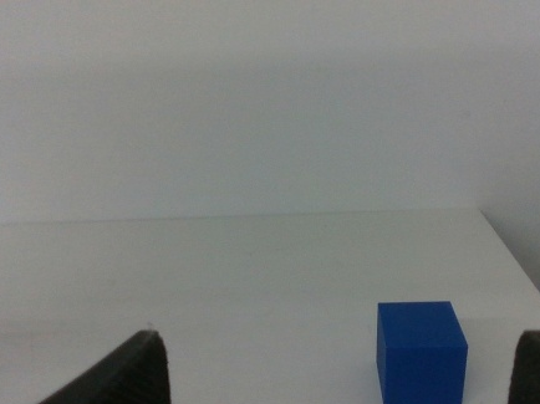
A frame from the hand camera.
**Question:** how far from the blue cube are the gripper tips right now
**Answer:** around 23.4 cm

